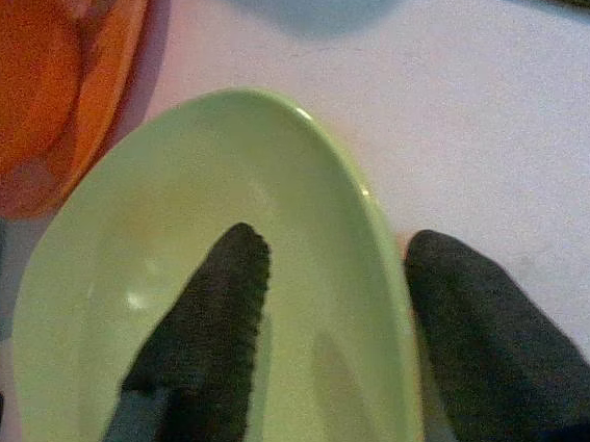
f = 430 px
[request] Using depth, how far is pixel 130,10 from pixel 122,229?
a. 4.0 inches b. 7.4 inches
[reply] a
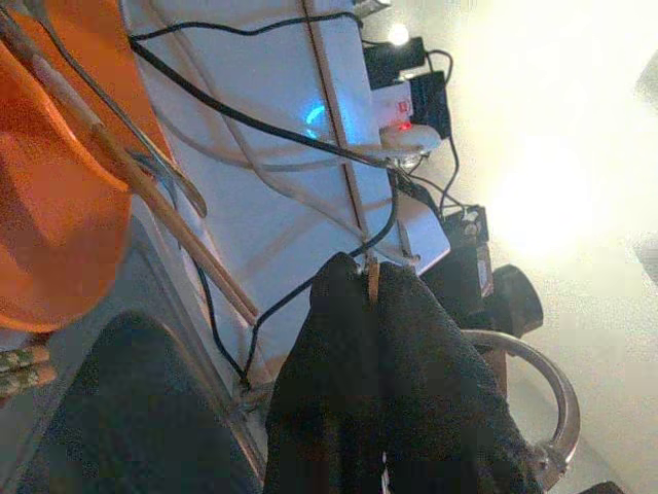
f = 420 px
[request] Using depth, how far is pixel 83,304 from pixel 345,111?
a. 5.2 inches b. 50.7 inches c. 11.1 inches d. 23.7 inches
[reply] c
